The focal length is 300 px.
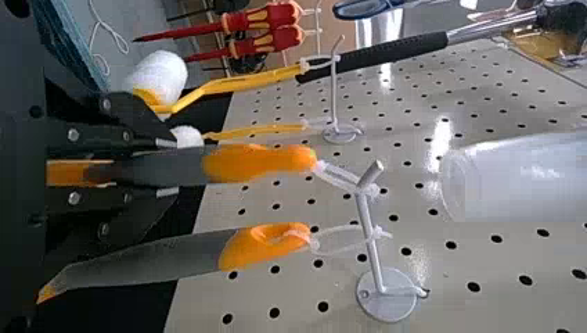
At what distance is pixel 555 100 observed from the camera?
0.981ft

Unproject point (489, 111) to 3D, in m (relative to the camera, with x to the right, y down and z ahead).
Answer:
(0.194, -0.054, 0.302)

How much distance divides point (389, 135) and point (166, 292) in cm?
23.3

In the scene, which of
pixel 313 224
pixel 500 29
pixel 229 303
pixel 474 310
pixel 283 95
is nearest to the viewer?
pixel 474 310

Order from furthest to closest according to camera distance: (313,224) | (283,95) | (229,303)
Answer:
(283,95) → (313,224) → (229,303)

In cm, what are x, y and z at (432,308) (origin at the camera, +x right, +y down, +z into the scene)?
(7.4, 7.9, 16.5)

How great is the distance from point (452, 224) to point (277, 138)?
189 millimetres

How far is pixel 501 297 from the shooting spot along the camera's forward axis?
164 millimetres

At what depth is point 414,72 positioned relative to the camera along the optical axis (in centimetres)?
40.1

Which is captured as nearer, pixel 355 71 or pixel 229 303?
pixel 229 303

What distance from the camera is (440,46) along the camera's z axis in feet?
0.83

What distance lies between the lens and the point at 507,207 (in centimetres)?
11.1

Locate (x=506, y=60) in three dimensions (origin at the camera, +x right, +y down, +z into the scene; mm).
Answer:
(271, -137, 389)

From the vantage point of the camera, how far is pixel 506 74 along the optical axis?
1.177 ft

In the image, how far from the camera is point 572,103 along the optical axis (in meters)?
0.29

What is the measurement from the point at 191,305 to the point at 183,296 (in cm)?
1.0

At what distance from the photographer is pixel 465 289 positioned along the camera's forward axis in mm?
170

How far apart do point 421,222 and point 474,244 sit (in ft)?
0.11

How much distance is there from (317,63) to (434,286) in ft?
0.64

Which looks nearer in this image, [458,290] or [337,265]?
[458,290]

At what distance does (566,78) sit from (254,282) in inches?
15.43

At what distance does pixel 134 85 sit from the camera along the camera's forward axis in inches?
9.24

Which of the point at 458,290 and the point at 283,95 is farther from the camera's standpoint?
the point at 283,95
